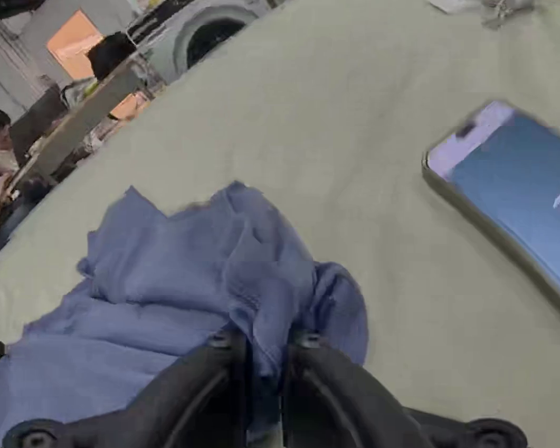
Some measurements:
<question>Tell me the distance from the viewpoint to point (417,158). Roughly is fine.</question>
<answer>Roughly 17 cm.</answer>
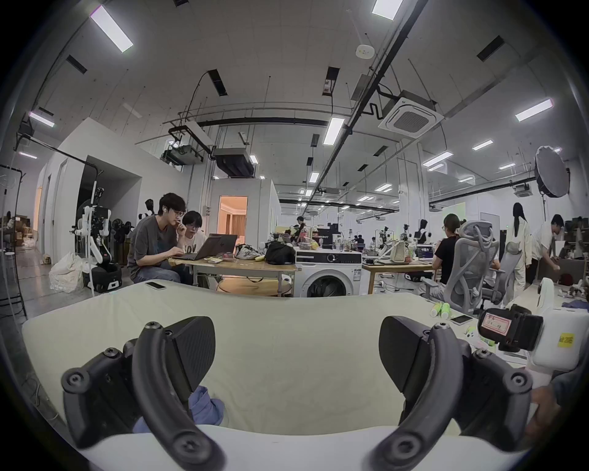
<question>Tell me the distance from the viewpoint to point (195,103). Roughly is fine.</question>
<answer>Roughly 412 cm.</answer>
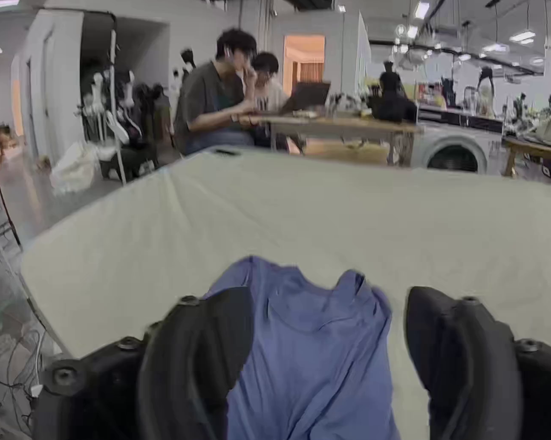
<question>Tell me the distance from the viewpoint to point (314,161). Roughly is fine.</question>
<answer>Roughly 103 cm.</answer>
